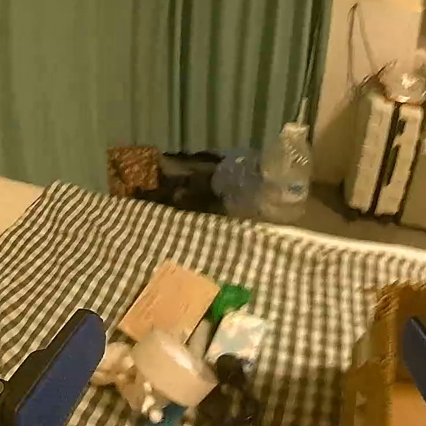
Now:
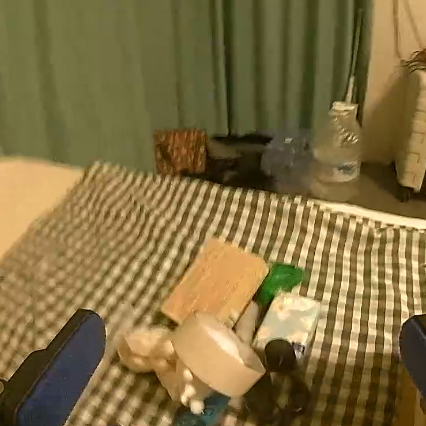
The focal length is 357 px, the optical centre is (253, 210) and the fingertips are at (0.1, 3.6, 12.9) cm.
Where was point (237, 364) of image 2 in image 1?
[191, 377]
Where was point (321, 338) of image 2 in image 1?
[268, 353]
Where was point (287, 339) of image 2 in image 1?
[236, 355]
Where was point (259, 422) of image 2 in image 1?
out of view
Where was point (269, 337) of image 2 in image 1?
[220, 352]
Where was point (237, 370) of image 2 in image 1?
[192, 383]
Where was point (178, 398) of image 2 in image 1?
[139, 408]
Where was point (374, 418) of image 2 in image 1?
out of view
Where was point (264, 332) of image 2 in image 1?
[215, 348]
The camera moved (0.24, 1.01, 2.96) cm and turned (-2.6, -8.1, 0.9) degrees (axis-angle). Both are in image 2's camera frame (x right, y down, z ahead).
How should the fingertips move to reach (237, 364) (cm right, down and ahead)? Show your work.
Same point in image 1: (191, 377)
Lens distortion: too large to triangulate
Estimated depth ≈ 25.2 cm
Right of the camera ≈ -1.2 cm
Down from the camera ≈ 11.6 cm
From the fingertips = (right, down, depth) − fingertips = (-1.2, 11.6, 25.2) − (0.1, 3.6, 12.9) = (-1.3, 8.0, 12.3) cm
Is that point where the fingertips would close? no
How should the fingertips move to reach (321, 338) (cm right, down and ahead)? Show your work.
Same point in image 1: (268, 353)
Lens distortion: too large to triangulate
Estimated depth ≈ 35.2 cm
Right of the camera ≈ 7.1 cm
Down from the camera ≈ 13.4 cm
From the fingertips = (right, down, depth) − fingertips = (7.1, 13.4, 35.2) − (0.1, 3.6, 12.9) = (7.0, 9.8, 22.3) cm
Is that point where the fingertips would close? no
